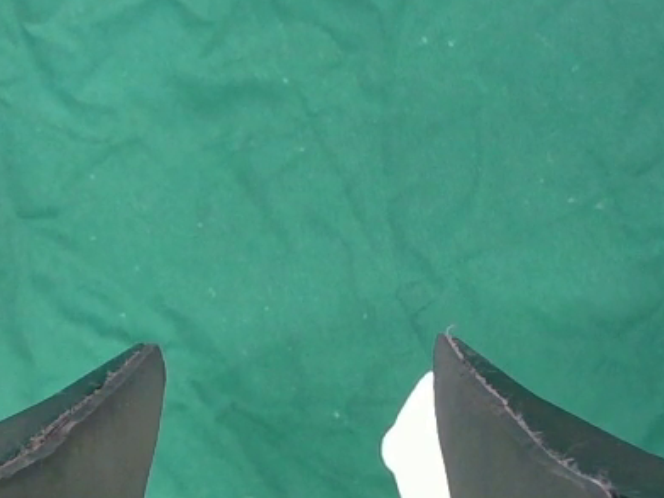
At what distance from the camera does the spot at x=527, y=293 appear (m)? 0.286 m
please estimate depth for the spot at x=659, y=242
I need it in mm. 277 mm
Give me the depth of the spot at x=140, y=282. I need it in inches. 12.5 in
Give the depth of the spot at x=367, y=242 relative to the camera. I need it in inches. 11.8 in
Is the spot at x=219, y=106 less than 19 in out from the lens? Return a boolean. true
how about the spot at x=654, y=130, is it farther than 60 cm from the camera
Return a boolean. false
